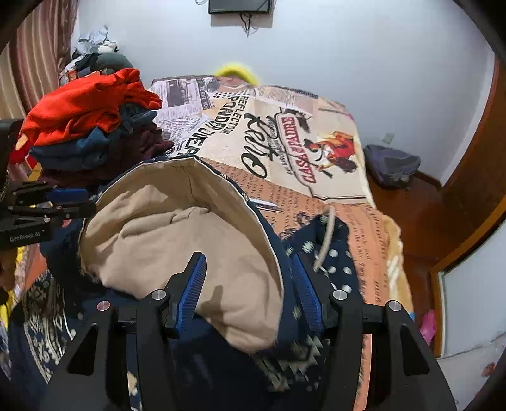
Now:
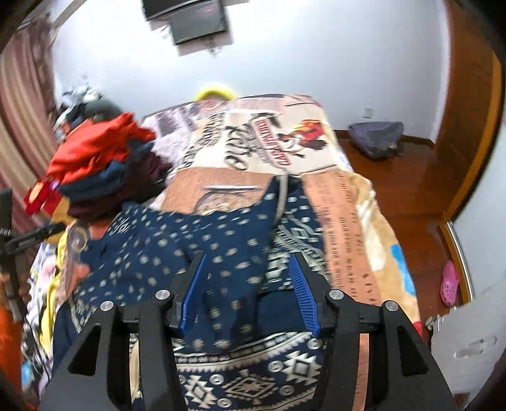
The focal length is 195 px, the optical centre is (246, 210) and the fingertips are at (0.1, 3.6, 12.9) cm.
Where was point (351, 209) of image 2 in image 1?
[384, 268]
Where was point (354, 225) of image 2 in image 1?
[384, 290]
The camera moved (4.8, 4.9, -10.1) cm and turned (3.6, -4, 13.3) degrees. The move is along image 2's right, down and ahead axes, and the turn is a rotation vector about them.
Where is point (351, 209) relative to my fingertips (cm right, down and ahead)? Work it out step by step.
Match in image 1: (384, 268)
Lens distortion: too large to triangulate
Depth ~ 30.3 cm
Right of the camera ~ 18.1 cm
Down from the camera ~ -0.2 cm
Offset = (right, down, depth) - fingertips = (18.1, -0.2, 30.3) - (0.1, 3.6, 12.9) = (18.0, -3.8, 17.4) cm
Between the fingers? no
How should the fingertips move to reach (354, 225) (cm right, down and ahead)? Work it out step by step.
Match in image 1: (384, 290)
Lens distortion: too large to triangulate
Depth ~ 27.9 cm
Right of the camera ~ 17.4 cm
Down from the camera ~ 2.4 cm
Offset = (right, down, depth) - fingertips = (17.4, 2.4, 27.9) - (0.1, 3.6, 12.9) = (17.3, -1.2, 15.0) cm
Between the fingers? no
